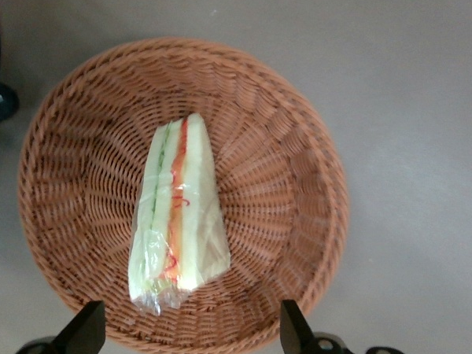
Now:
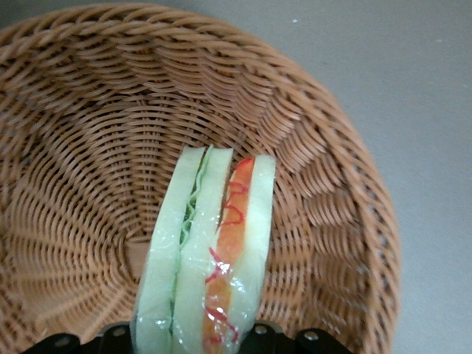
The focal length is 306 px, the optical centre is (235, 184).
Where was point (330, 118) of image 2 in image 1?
[249, 73]
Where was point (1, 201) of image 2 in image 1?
[80, 209]
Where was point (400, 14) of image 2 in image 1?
out of view
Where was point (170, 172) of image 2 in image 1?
hidden
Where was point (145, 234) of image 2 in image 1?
hidden
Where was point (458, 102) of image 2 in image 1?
[339, 24]
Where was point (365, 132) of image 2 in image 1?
[286, 70]
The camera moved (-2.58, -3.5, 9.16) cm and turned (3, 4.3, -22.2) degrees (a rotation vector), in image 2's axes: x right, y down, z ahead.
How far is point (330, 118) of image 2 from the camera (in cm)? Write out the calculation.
Same point in image 1: (249, 73)
Lens distortion: small
Without the rotation = (249, 73) rotated by (-3, -4.3, 22.2) degrees = (264, 100)
Shift in x = 264 - 330 = -66 px
Pixels from centre = 264 - 235 = 29 px
Depth = (focal length × move right - pixels from centre × move ahead) / shift = (306 × (-2.58) - 29 × 9.16) / (-66) = (-789.48 - 265.64) / (-66) = -1055.12 / (-66) = 16.0 cm
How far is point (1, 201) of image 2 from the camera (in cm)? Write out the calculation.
Same point in image 1: (80, 209)
Lens distortion: small
Without the rotation = (80, 209) rotated by (-3, -4.3, 22.2) degrees = (49, 158)
Shift in x = 49 - 1 = 48 px
Pixels from centre = 49 - 235 = -186 px
Depth = (focal length × move right - pixels from centre × move ahead) / shift = (306 × (-2.58) - (-186) × 9.16) / 48 = (-789.48 - (-1703.76)) / 48 = 914.28 / 48 = 19.0 cm
